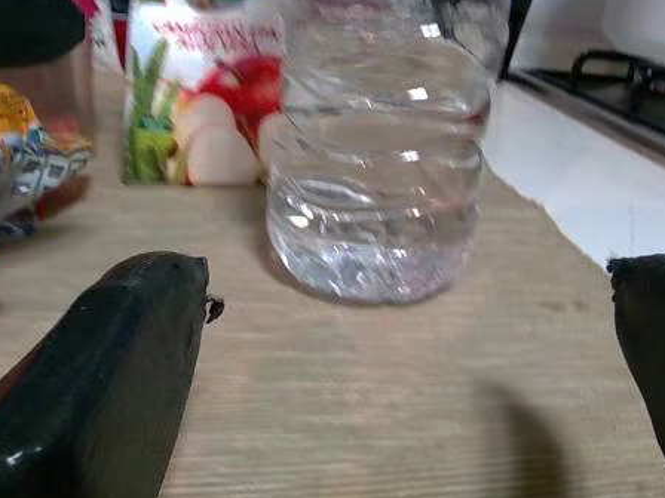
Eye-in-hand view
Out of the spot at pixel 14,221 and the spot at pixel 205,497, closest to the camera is the spot at pixel 205,497.
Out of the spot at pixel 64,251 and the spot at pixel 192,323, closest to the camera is the spot at pixel 192,323.
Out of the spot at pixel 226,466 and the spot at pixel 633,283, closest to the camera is the spot at pixel 633,283.
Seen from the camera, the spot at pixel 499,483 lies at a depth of 0.117 metres.
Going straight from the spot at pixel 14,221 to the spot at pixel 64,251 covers 0.018 metres.
